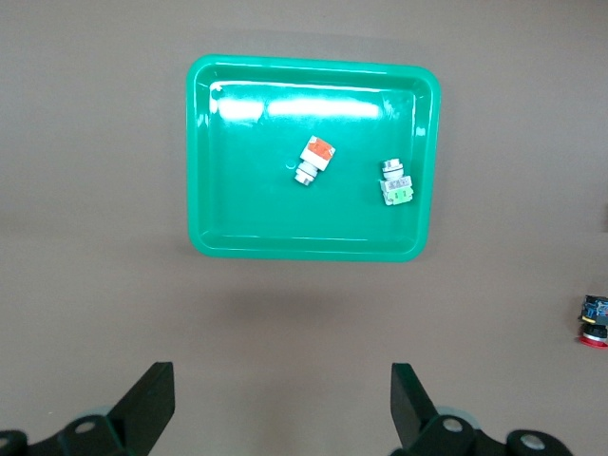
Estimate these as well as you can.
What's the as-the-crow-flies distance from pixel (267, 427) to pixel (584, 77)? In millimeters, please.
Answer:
approximately 709mm
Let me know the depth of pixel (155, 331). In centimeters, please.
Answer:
approximately 55.4cm
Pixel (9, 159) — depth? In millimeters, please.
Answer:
approximately 499mm
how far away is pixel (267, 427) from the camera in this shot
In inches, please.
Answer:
approximately 23.4in
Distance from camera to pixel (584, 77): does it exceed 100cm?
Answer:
no
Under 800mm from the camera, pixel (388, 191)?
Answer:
yes
